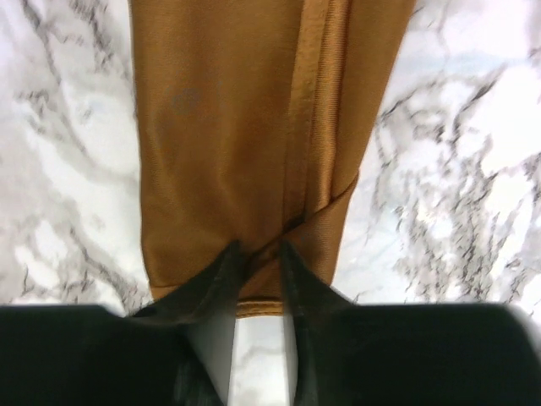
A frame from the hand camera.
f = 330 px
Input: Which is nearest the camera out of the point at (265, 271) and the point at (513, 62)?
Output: The point at (513, 62).
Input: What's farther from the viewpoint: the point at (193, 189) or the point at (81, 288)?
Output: The point at (81, 288).
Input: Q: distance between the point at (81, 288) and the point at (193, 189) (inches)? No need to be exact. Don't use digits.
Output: Three inches.
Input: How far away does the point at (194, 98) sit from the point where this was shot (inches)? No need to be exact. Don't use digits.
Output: Five inches.
